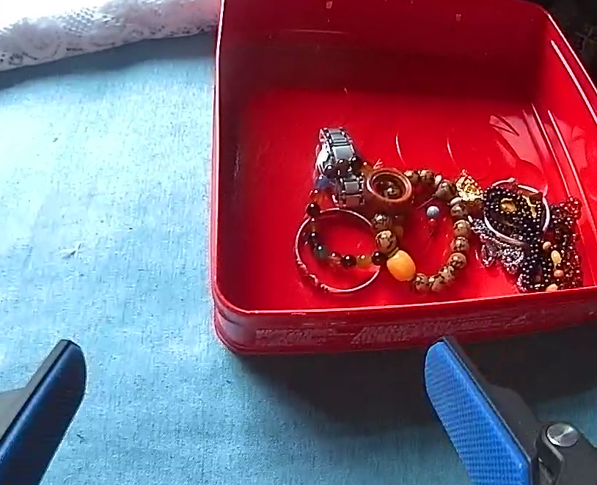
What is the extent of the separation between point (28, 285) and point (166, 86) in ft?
0.539

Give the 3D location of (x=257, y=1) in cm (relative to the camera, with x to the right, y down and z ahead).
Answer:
(-2.6, -16.7, 27.9)

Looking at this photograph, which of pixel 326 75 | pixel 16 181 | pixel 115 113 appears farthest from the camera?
pixel 326 75

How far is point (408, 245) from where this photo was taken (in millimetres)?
259

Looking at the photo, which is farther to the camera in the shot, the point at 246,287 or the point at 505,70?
the point at 505,70

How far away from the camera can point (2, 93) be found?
279mm

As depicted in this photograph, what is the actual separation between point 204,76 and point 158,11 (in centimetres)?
6.3

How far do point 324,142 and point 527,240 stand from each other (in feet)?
0.465

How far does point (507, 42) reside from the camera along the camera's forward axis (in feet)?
1.043

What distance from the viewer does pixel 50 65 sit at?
0.968 ft

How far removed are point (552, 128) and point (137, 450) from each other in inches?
14.01

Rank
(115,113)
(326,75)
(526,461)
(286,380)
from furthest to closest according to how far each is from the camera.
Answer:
(326,75)
(115,113)
(286,380)
(526,461)

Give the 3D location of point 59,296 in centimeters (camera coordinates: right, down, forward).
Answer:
(-13.0, 3.1, 22.1)

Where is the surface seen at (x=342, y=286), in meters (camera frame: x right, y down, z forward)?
(0.024, 0.024, 0.242)

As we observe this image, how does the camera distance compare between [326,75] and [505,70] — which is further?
[505,70]

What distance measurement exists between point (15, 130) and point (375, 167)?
24.7 cm

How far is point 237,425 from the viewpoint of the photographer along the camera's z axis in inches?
8.13

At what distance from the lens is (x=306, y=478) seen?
198mm

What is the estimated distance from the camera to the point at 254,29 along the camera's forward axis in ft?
0.986

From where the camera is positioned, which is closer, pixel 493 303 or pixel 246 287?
pixel 493 303

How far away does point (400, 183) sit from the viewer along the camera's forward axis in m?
0.252

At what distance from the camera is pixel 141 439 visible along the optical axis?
0.196 metres

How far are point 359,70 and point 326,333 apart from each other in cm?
21.3
